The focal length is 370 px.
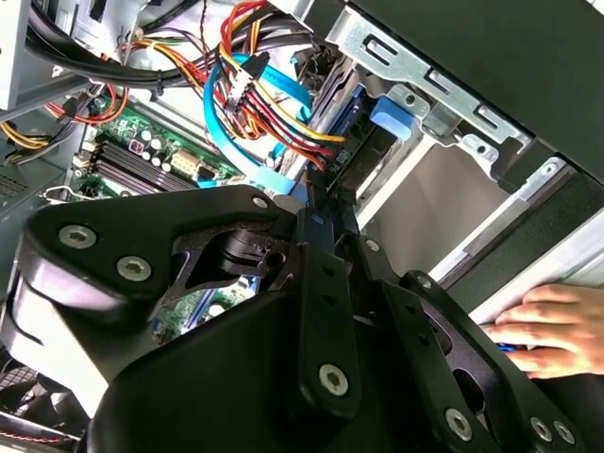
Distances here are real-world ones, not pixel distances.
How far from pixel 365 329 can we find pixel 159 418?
0.05 metres

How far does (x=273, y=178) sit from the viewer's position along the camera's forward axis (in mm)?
150

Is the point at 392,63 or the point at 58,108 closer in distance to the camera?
the point at 392,63

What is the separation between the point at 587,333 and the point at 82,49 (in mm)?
459

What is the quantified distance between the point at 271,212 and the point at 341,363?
0.05 metres

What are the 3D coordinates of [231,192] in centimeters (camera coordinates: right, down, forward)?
(-2.0, -1.0, 11.0)

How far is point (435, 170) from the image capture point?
0.874 feet

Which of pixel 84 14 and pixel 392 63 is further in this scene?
pixel 84 14

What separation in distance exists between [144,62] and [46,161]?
0.14m

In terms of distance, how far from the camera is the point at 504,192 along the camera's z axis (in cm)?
15.6

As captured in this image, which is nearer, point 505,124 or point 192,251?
point 192,251

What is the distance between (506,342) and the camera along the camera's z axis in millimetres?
375

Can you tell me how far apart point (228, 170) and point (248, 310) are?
0.830 ft

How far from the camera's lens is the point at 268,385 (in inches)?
2.59

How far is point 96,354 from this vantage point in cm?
6.3

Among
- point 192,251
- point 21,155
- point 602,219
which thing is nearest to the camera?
point 192,251

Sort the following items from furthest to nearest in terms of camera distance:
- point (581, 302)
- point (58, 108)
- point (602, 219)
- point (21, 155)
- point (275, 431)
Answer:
point (581, 302) > point (602, 219) > point (21, 155) > point (58, 108) > point (275, 431)

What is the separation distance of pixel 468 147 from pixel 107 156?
0.29m

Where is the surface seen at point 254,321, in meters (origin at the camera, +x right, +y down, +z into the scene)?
(-0.010, 0.020, 0.078)

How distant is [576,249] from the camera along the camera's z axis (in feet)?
1.15

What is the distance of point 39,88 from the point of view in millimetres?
223

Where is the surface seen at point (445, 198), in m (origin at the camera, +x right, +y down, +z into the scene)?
(0.091, -0.016, 0.233)

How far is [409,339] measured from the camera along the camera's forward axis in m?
0.08
